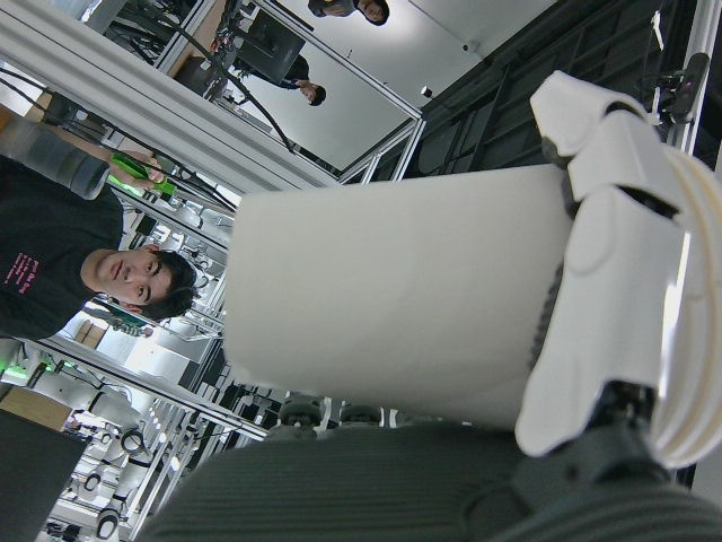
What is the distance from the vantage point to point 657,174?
8.4cm

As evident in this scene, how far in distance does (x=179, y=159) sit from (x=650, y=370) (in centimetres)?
49.9

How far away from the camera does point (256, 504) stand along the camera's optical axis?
84 millimetres

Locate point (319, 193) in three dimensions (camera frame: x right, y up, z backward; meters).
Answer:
(-0.011, 0.020, -0.128)

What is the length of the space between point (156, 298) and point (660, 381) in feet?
4.841

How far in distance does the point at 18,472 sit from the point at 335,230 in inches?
23.27

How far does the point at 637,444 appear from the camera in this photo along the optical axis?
0.068m

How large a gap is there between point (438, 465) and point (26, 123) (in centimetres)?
100.2

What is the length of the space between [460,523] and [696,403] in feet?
0.161

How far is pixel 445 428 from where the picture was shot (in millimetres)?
101

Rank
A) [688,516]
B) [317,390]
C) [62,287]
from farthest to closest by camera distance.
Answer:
[62,287] → [317,390] → [688,516]

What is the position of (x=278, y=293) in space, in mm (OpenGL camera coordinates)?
(-20, -4, -122)

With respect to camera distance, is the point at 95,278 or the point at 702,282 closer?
the point at 702,282

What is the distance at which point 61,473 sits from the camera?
0.558 metres

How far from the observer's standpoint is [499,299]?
0.108 m

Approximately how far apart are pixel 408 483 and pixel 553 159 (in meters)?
0.069

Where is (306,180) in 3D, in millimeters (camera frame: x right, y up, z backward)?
(-59, 98, -544)

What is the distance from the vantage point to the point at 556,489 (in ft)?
0.232

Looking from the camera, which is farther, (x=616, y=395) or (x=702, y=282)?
(x=702, y=282)

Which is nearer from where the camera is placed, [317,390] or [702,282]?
[702,282]

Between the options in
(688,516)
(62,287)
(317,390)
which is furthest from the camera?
(62,287)

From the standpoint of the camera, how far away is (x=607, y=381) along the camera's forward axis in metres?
0.071

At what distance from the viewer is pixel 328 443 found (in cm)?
9.6
